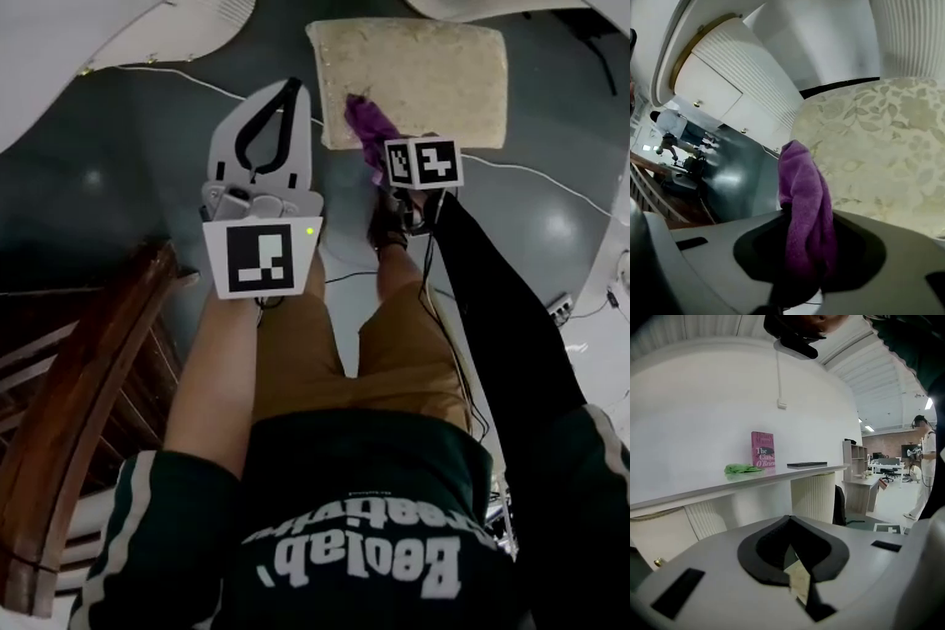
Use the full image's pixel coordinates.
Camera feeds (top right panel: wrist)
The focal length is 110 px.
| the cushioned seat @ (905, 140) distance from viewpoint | 0.09 metres |
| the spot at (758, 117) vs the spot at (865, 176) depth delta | 0.38 metres |
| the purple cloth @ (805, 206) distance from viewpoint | 0.08 metres |
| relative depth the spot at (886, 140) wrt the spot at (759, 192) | -0.85 metres |
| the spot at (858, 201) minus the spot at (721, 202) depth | -1.20 metres |
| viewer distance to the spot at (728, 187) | 1.31 metres |
